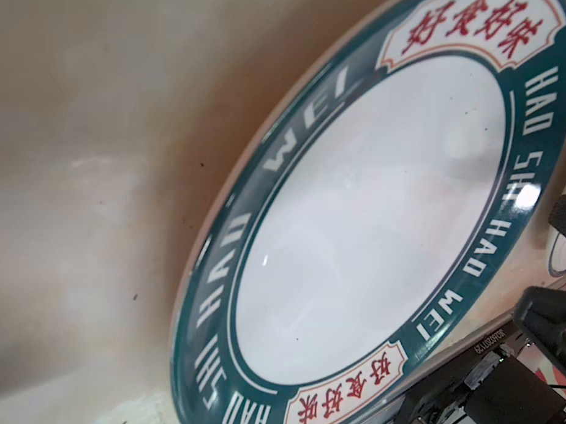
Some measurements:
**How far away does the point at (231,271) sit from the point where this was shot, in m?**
0.110 m.

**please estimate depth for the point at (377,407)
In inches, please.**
11.1 in.

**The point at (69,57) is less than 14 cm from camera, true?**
Yes.

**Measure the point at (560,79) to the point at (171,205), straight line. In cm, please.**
14.7 cm.

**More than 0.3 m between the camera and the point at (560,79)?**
No.

